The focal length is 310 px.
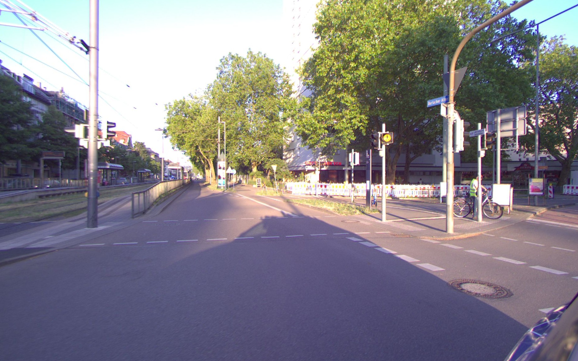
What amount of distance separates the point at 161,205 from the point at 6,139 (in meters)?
37.7

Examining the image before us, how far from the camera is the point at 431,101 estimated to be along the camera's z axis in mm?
24857

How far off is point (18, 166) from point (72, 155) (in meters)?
10.8

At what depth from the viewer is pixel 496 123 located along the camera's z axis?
545 inches

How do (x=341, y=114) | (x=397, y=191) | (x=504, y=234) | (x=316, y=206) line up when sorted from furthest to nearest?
1. (x=397, y=191)
2. (x=341, y=114)
3. (x=316, y=206)
4. (x=504, y=234)

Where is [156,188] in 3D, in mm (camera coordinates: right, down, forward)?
(-7119, 437, 16683)

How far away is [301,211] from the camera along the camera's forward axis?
48.3 feet

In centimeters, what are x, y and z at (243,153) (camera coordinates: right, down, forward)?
(-714, -412, 4924)

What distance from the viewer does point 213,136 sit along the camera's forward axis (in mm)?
57678

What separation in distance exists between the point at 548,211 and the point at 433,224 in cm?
829

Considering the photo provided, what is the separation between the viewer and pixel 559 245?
291 inches

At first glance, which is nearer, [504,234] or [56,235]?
[56,235]

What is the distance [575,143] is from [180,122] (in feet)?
201

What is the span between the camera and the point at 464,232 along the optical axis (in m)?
8.90

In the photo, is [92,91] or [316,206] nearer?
[92,91]

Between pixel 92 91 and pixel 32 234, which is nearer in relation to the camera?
pixel 32 234

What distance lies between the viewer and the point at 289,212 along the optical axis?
46.0ft

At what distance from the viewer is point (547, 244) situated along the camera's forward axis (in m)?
7.59

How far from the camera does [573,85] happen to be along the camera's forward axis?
34.4m

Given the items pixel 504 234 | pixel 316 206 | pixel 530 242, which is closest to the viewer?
pixel 530 242

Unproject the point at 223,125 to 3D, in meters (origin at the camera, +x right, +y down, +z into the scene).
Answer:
(-9.72, -7.78, 45.85)

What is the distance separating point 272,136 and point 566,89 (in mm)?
38025

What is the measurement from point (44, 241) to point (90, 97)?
4.25 meters
